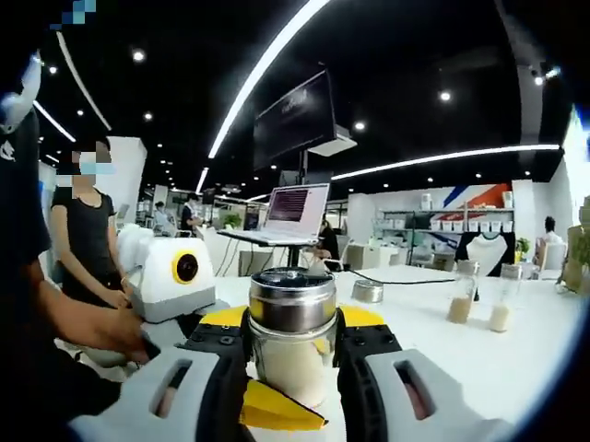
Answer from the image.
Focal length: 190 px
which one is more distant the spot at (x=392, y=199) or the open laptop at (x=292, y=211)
The spot at (x=392, y=199)
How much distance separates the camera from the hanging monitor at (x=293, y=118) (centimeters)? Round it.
79 cm
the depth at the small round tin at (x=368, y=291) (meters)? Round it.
0.22 m
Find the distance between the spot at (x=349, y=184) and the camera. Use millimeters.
5739 mm
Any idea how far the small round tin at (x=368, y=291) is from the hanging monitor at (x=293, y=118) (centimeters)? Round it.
80 cm
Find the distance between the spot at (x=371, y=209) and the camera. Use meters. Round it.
5.59 m
